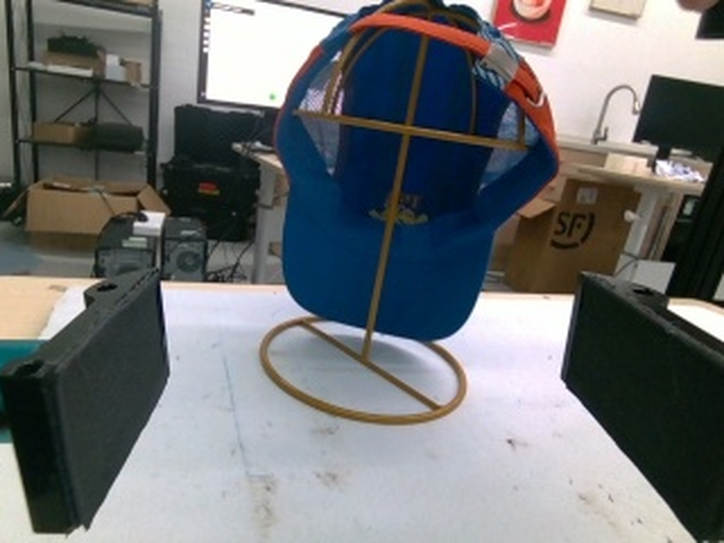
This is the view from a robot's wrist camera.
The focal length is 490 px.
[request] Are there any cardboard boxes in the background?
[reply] Yes, there are cardboard boxes in the background.
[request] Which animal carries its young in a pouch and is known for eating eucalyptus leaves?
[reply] The koala carries its young in a pouch and eats eucalyptus leaves.
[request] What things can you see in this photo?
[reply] I can see a cap on a wire stand, a white-topped table, two black gripper jaws, cardboard boxes, monitors, shelves and a faucet.
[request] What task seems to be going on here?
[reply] The gripper seems to be either hanging a cap on a stand or getting ready to take it off.
[request] distance camera the cap near (403, 227)
Give it in meters. Answer in JSON.
[reply] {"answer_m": 0.38}
